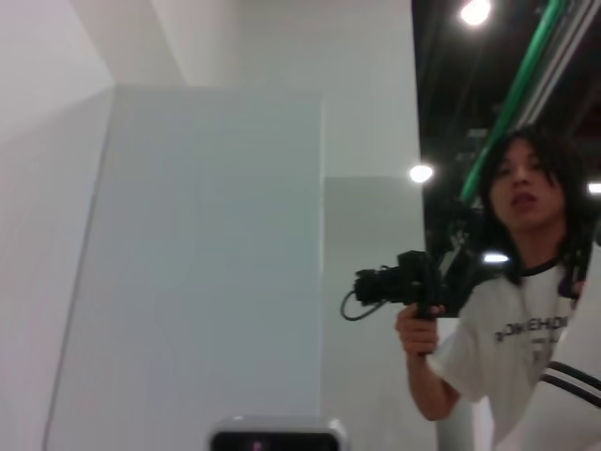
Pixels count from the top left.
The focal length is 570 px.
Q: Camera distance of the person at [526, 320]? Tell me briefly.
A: The camera depth at the person at [526, 320] is 1055 mm.
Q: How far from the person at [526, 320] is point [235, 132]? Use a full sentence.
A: A string stretched from point [235, 132] to the person at [526, 320] would measure 636 mm.
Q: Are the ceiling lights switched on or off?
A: Switched on.
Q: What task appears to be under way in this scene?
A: A person appears to be holding up and aiming a black handheld device.
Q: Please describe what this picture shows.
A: The picture shows pale wall panels on the left and, on the right, a dark-haired person in a white shirt holding a black handheld device beneath a dark ceiling with bright lights.
